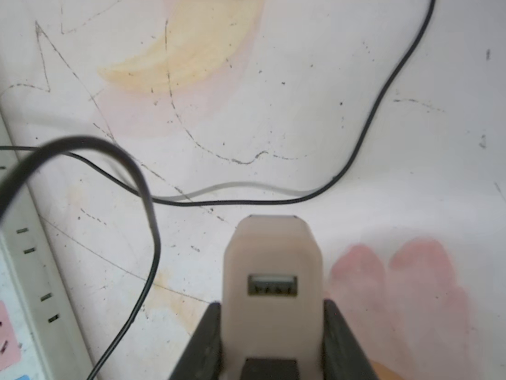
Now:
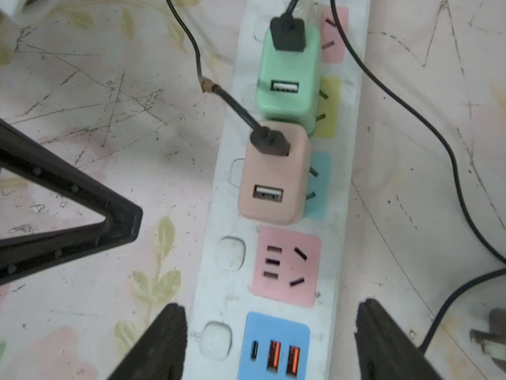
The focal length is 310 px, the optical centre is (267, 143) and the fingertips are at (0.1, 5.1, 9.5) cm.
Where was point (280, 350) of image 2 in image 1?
out of view
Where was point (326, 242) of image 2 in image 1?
[6, 300]
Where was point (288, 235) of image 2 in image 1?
out of view
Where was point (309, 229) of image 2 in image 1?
out of view
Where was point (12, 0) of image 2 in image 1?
out of view
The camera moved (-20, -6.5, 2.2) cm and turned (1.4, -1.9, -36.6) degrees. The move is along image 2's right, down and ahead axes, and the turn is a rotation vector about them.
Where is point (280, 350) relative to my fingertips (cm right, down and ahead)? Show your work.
Same point in image 1: out of view, so can't triangulate
Depth by eye ≈ 16.0 cm
Right of the camera ≈ 0.7 cm
Down from the camera ≈ 10.0 cm
From the fingertips = (right, down, depth) − fingertips = (0.7, 10.0, 16.0) − (0.1, 5.1, 9.5) = (0.6, 4.9, 6.5) cm
Between the fingers? no
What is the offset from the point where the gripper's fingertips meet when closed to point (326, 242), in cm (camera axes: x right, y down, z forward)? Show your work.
Same point in image 1: (6, 300)
Lens distortion: small
Without the rotation = (6, 300) rotated by (-1.4, 1.9, 36.6) degrees = (-22, 124)
Shift in x = -22 − 326 = -348 px
Pixels from centre = -22 − 267 = -289 px
Depth = (focal length × move right − pixels from centre × move ahead) ÷ shift = (310 × (-20) − (-289) × 2.2) ÷ (-348) = (-6200 − (-635.8)) ÷ (-348) = -5564.2 ÷ (-348) = 16.0 cm
Right of the camera ≈ 3.0 cm
Down from the camera ≈ 4.8 cm
From the fingertips = (right, down, depth) − fingertips = (3.0, 4.8, 16.0) − (0.1, 5.1, 9.5) = (2.9, -0.3, 6.5) cm
Between the fingers? no
